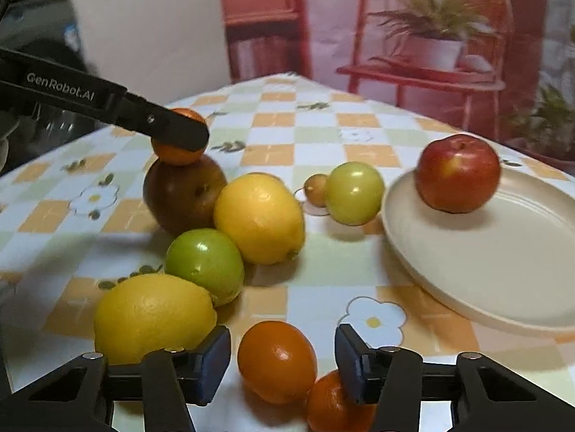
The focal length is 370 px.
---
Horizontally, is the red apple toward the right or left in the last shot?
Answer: right
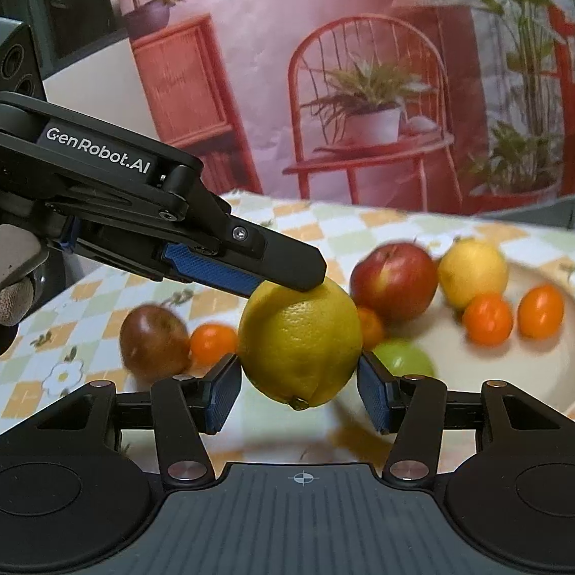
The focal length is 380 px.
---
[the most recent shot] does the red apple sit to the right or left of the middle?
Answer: right
